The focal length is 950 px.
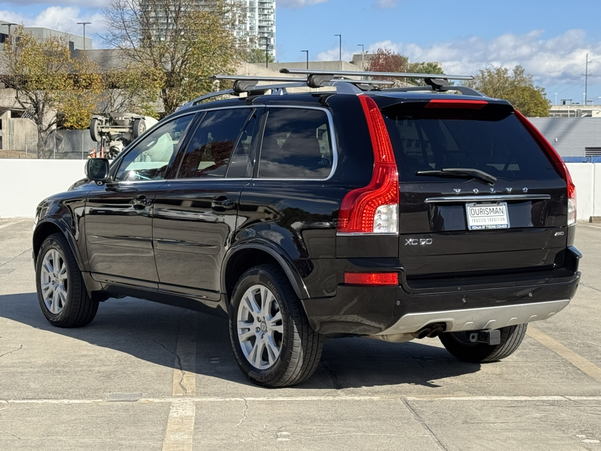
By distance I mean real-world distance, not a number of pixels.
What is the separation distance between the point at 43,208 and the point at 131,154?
4.12 ft

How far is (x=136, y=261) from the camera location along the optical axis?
7.03m

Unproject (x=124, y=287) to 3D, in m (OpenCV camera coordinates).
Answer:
(-1.34, 0.48, 7.25)

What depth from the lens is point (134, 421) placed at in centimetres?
507

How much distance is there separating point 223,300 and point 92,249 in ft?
5.61

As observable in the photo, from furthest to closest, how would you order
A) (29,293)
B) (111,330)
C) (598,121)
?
(598,121), (29,293), (111,330)

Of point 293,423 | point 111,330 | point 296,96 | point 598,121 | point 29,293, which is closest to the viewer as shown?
point 293,423

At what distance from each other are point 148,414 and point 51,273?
3144mm

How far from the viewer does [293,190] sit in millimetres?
5609

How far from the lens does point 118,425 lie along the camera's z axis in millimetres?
5012

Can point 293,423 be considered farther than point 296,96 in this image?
No

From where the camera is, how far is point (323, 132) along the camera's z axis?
5.65 metres

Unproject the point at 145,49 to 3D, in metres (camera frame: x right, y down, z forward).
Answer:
(-7.93, -8.99, 48.53)

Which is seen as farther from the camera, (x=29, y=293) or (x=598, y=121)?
(x=598, y=121)

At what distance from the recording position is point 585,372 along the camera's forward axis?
6.39 metres

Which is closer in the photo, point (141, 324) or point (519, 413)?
point (519, 413)

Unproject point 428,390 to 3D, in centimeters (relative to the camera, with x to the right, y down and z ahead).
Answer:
(79, 102, 587)

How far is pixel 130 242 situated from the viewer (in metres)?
7.04

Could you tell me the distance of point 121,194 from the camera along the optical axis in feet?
23.4

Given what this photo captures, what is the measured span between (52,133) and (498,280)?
4810cm

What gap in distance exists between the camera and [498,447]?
465cm

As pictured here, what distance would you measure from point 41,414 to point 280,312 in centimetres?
148

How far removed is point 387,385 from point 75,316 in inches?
117
